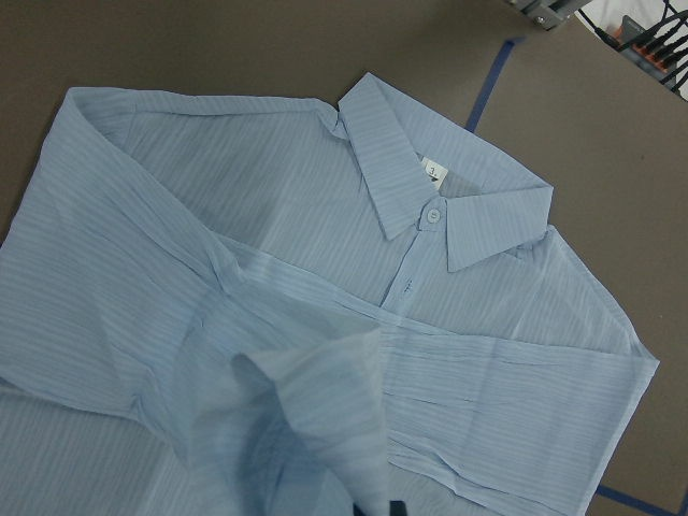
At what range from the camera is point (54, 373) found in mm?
348

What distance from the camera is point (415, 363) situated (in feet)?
1.412

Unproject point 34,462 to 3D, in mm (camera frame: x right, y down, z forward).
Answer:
(-216, 141, 348)

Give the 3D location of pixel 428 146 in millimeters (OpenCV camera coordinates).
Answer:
(72, -98, 430)

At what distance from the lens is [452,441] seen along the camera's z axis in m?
0.440

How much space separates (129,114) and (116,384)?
0.195m

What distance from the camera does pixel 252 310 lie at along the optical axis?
383 millimetres

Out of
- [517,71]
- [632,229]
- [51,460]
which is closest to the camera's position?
[51,460]

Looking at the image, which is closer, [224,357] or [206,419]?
[206,419]

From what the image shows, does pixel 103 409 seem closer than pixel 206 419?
No

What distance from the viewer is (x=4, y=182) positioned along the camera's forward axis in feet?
1.119

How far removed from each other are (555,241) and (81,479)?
0.437 metres

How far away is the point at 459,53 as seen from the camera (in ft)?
1.444

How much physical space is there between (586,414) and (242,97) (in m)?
0.425

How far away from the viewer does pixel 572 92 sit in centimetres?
47.5

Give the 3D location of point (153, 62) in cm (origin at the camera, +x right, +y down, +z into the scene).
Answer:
(-14.1, -14.6, 36.7)

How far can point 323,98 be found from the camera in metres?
0.405

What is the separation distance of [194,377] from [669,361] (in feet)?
1.545

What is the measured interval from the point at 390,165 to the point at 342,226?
2.61 inches

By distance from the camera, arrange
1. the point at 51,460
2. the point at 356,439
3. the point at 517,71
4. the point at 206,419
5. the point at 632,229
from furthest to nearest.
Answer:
the point at 632,229, the point at 517,71, the point at 51,460, the point at 206,419, the point at 356,439

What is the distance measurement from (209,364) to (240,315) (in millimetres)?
42

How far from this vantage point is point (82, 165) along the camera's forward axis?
1.159ft

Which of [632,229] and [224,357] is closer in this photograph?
[224,357]
